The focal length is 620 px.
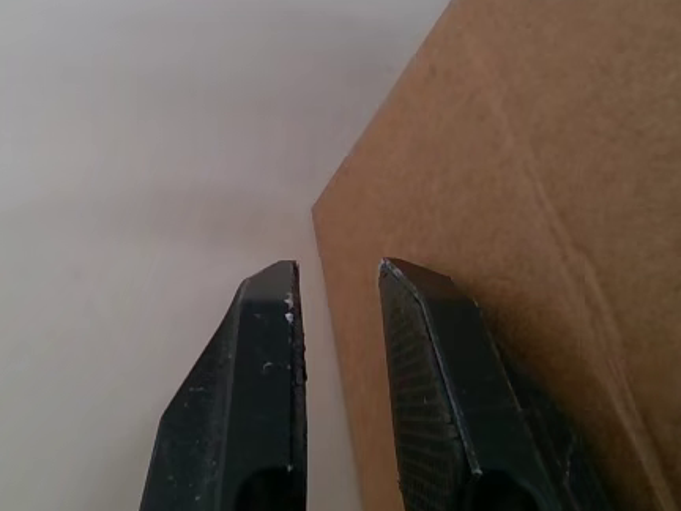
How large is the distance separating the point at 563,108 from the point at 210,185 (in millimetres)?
77

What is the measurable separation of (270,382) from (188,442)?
1.0 centimetres

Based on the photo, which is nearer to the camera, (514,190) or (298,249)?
(514,190)

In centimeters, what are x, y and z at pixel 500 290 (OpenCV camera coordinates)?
(2.1, 0.5, 8.3)

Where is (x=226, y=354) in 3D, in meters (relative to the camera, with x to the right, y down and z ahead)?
(-0.013, 0.011, 0.071)

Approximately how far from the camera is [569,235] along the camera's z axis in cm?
7.5

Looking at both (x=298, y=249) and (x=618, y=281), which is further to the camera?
(x=298, y=249)

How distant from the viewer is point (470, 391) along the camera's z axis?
69 mm

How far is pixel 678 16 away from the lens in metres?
0.07

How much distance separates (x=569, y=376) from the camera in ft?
0.24

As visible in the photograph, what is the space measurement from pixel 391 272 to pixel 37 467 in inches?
2.41

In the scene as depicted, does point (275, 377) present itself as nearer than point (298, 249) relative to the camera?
Yes

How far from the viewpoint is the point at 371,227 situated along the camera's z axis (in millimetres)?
116

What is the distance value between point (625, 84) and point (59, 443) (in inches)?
3.64

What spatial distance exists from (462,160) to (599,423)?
0.132ft

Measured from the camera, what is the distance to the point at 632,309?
70 mm

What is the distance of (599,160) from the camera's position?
0.07 metres

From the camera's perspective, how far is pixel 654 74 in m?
0.07

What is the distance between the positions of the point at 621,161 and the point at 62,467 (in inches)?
3.45

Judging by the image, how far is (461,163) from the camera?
0.09 m

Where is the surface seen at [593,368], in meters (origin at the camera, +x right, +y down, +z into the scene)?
(0.027, 0.012, 0.069)
